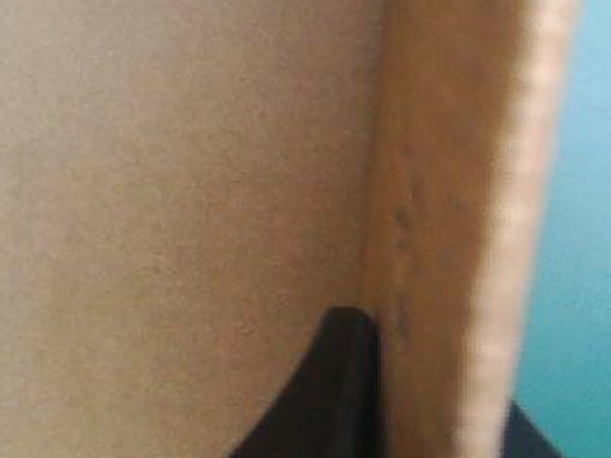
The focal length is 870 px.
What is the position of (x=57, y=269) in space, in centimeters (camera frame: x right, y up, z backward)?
(-4.3, -0.7, -15.7)

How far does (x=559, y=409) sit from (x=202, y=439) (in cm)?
7.2

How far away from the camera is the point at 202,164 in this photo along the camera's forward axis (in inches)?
6.03

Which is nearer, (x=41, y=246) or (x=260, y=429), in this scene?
(x=260, y=429)

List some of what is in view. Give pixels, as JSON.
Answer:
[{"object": "upright wall", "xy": [483, 114]}]

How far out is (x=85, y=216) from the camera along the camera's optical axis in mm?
154

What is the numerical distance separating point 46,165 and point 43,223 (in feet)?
0.033

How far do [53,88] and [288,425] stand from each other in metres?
0.083

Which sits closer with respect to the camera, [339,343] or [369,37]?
[339,343]

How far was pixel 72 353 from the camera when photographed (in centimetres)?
16.0

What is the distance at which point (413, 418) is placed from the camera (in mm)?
84

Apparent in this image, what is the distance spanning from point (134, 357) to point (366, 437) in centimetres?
7.3

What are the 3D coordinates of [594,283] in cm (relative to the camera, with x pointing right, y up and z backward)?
(5.9, -1.1, -17.5)

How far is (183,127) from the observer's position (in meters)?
0.152

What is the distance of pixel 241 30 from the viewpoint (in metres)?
0.148

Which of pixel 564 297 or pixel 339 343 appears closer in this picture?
pixel 339 343

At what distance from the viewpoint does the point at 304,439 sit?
8.7cm

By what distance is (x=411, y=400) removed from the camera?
85 mm
